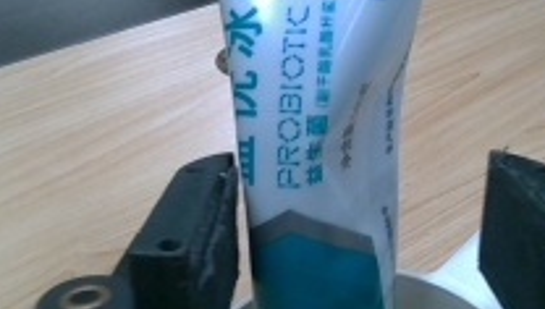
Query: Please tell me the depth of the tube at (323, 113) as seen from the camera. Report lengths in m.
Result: ~0.079 meters.
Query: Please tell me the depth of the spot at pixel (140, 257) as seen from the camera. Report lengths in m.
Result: ~0.071 meters.
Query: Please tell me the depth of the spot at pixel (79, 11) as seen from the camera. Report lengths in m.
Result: ~1.590 meters.
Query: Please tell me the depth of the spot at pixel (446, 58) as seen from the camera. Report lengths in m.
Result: ~0.381 meters.
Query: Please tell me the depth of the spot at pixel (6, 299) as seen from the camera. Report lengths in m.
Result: ~0.240 meters.
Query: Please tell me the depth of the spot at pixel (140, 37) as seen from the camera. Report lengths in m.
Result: ~0.399 meters.
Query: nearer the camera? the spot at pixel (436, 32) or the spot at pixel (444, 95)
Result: The spot at pixel (444, 95).
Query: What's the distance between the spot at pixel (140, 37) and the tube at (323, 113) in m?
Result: ~0.344 meters.
